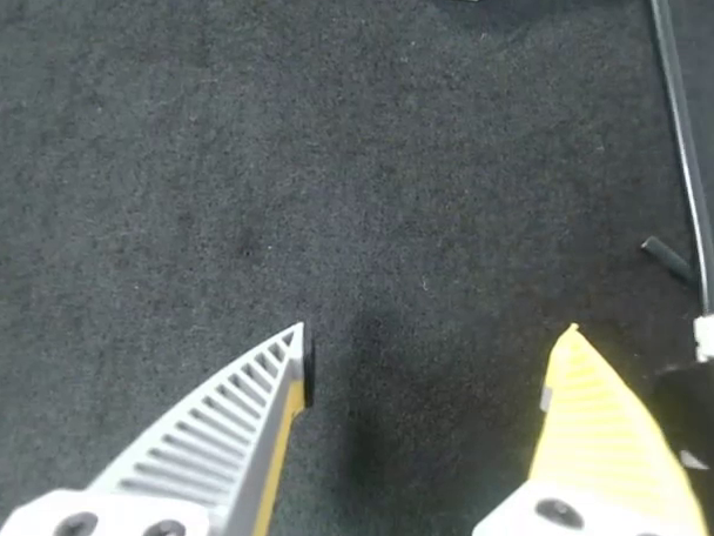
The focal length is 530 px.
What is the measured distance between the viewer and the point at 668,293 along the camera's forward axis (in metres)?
0.158

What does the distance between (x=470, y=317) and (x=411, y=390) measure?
2.7cm

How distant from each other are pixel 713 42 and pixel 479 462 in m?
0.155

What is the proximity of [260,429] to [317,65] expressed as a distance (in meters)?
0.121

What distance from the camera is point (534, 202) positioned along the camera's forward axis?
0.163 meters

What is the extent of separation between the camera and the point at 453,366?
0.497 feet

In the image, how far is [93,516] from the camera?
0.073 m

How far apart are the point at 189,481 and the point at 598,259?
5.03 inches

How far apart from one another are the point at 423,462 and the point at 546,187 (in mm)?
88

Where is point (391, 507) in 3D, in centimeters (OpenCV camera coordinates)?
(0.9, 6.3, 14.3)

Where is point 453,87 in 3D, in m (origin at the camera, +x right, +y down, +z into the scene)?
(0.031, -0.058, 0.171)

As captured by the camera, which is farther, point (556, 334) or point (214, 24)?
point (214, 24)

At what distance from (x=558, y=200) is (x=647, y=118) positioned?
41mm

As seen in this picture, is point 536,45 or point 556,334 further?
point 536,45

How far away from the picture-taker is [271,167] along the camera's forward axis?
16.4cm

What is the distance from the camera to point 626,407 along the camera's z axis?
0.095m

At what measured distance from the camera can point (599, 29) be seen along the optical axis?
177 mm

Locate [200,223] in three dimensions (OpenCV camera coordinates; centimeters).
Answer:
(-4.7, -1.3, 15.9)

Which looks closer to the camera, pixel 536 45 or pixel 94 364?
pixel 94 364

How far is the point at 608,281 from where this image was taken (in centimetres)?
15.8

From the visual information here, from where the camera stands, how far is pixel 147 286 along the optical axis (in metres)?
0.154
